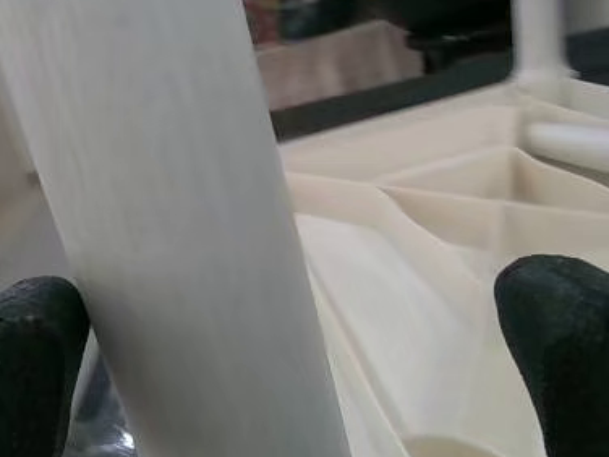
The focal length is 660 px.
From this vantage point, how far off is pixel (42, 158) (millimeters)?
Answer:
It's 85 mm away.
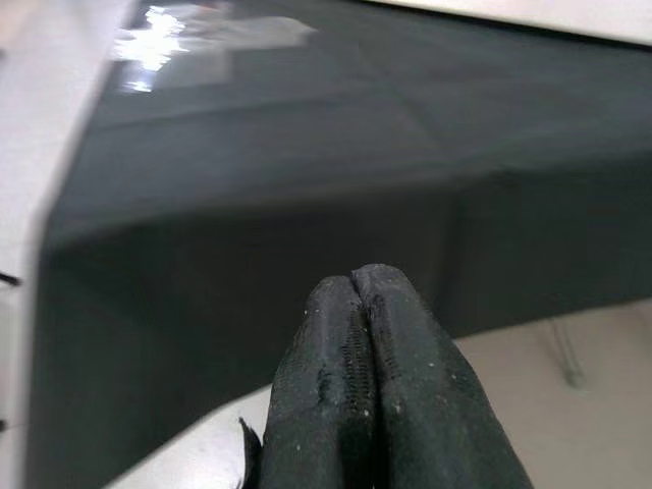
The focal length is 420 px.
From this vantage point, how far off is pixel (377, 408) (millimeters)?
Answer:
It's 61 mm away.
